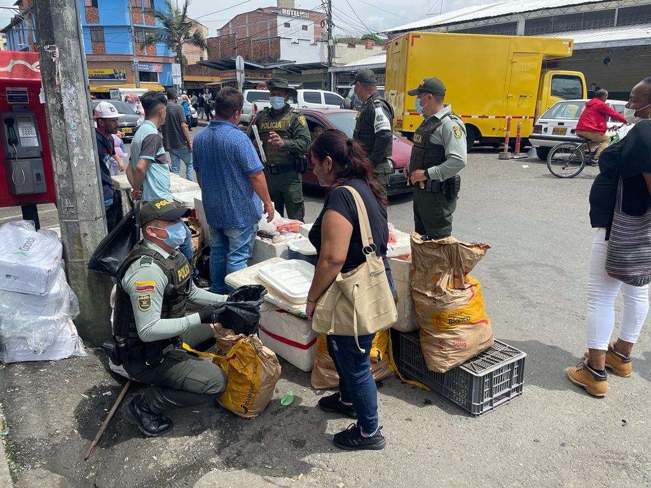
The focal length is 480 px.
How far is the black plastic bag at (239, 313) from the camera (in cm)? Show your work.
Endpoints: (248, 284), (236, 334)
True size ≈ 30.5 cm
Size in pixels = √((248 - 236)² + (334 - 284)²) = 51 px
Distance from the camera = focal length × true size / size in pixels = 480 × 30.5 / 51 = 287.1 cm
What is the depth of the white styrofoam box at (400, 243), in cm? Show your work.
Endpoints: (397, 229), (397, 257)
True size ≈ 20.4 cm
Size in pixels = 257 - 229 = 28 px
Distance from the camera = focal length × true size / size in pixels = 480 × 20.4 / 28 = 349.7 cm
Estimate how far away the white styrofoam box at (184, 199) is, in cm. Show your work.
Endpoints: (173, 198), (201, 197)
True size ≈ 30.7 cm
Size in pixels = √((201 - 173)² + (198 - 197)²) = 28 px
Distance from the camera = focal length × true size / size in pixels = 480 × 30.7 / 28 = 526.3 cm
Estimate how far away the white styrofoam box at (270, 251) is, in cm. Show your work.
Endpoints: (251, 252), (288, 252)
True size ≈ 32.7 cm
Size in pixels = 288 - 251 = 37 px
Distance from the camera = focal length × true size / size in pixels = 480 × 32.7 / 37 = 424.2 cm
